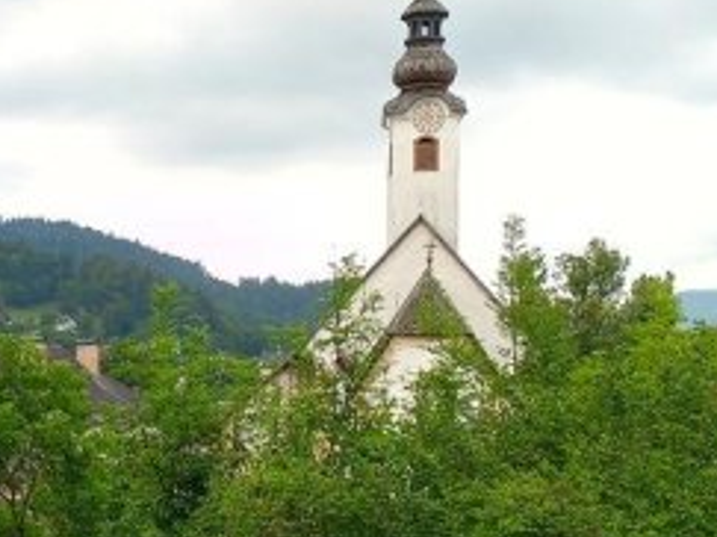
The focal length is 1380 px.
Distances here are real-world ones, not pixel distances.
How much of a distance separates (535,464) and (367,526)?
7.09 feet

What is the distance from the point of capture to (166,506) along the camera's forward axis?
14756 millimetres

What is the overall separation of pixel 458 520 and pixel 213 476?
3.62 m

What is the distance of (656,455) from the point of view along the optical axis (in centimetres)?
1237

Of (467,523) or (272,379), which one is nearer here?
(467,523)

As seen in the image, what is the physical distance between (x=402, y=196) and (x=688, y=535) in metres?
30.2

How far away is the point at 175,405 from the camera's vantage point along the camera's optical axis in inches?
594

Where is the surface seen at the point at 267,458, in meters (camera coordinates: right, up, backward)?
(-0.88, -1.84, -13.29)

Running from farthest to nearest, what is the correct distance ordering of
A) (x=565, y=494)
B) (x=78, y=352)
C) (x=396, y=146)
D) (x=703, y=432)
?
(x=78, y=352) > (x=396, y=146) > (x=703, y=432) > (x=565, y=494)

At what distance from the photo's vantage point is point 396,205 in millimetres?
41254

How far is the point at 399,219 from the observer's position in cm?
4134

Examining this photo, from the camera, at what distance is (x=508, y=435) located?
13.4 metres

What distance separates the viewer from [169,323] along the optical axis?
17230mm

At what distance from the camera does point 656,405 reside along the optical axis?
13956 millimetres

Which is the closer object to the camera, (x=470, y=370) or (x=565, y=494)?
(x=565, y=494)

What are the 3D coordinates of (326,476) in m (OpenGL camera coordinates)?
(-0.28, -1.82, -12.10)

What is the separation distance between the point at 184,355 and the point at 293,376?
76.6 inches

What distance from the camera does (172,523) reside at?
1461cm

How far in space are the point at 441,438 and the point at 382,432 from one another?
0.70 meters

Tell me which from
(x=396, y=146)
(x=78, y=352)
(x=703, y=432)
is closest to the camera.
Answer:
(x=703, y=432)

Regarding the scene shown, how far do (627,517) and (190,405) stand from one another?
543cm

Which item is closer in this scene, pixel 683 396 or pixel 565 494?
pixel 565 494

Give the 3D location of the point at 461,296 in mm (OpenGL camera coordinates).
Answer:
(2493, -720, -35133)
